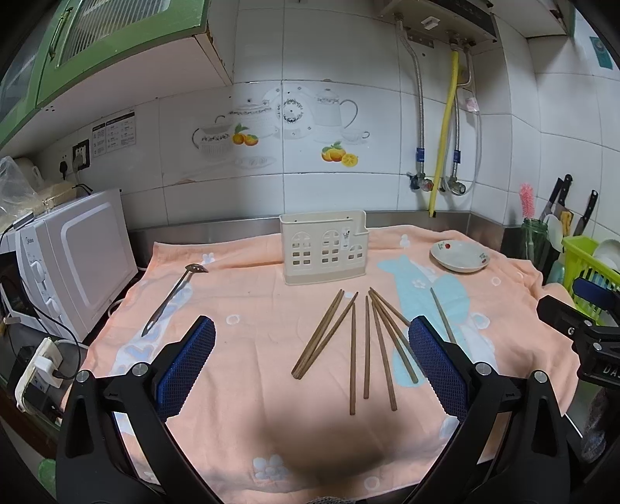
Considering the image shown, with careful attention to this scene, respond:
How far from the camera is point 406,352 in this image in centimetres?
32.6

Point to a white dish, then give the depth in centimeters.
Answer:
(459, 256), 61.0 centimeters

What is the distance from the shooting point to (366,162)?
604 mm

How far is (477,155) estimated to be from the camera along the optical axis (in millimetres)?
628

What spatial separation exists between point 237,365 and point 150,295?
0.277 metres

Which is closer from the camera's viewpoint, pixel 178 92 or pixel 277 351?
pixel 277 351

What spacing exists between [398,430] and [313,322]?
234 millimetres

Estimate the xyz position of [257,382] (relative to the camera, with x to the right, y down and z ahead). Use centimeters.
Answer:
(-7.4, 17.6, 28.1)

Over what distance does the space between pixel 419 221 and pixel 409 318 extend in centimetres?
38.0

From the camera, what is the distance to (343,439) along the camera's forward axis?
0.204m

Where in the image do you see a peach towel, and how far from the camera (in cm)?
(247, 418), 22.7 cm

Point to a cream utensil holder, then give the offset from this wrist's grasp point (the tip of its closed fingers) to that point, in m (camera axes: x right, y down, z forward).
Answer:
[324, 246], offset (0.027, -0.043, 0.365)

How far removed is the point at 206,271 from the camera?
536 millimetres

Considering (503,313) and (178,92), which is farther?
(178,92)

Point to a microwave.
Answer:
(73, 259)

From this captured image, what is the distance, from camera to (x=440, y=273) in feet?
1.790

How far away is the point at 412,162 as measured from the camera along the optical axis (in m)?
0.623

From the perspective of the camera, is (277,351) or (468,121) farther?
(468,121)

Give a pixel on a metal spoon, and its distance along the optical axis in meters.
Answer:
[168,297], 0.426 meters

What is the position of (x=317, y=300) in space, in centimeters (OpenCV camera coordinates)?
(1.1, 9.8, 46.3)

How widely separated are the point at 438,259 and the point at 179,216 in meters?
0.701

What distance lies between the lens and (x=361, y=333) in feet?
1.221
